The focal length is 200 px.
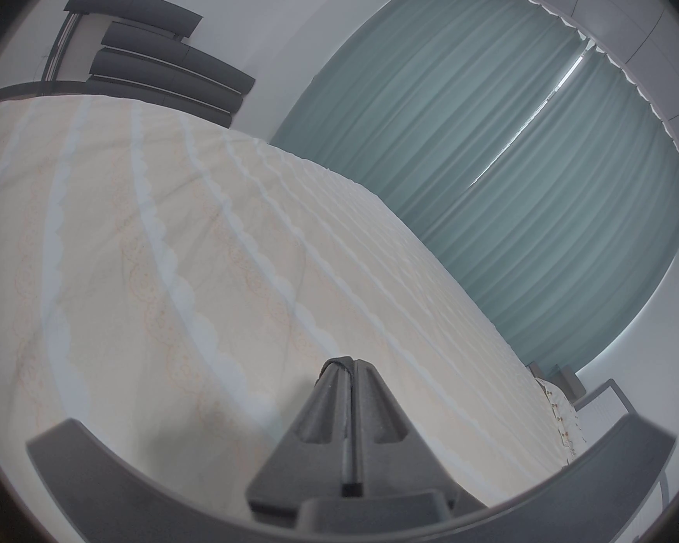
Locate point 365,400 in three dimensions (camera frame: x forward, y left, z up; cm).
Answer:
(6.6, -0.9, -4.7)

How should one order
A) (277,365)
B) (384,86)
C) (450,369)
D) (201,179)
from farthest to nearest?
(384,86) > (450,369) > (201,179) > (277,365)

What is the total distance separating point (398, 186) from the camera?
4.302ft

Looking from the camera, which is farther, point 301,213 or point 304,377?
point 301,213

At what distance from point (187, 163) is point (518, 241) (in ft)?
5.114

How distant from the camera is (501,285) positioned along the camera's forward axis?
110.9cm

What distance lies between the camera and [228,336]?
0.112 meters

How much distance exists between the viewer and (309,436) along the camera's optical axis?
0.051m

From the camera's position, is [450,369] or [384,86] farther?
[384,86]

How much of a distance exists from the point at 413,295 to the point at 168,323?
1.153 feet

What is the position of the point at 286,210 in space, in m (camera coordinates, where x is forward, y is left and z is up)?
(0.264, 0.073, 0.083)

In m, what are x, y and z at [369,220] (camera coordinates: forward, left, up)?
(0.524, -0.079, 0.136)

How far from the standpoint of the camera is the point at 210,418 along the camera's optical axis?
0.246 feet

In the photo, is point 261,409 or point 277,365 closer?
point 261,409

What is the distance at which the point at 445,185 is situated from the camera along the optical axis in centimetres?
116.2

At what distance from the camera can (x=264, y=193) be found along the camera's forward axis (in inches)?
10.10

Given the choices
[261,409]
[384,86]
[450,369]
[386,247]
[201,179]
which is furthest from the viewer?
[384,86]

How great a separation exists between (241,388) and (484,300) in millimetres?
1512

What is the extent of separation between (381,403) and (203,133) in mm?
382

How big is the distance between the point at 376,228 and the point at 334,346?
0.407 meters

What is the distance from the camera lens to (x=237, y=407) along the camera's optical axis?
8.8 cm

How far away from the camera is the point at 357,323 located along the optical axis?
0.661ft

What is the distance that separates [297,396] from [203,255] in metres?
0.119
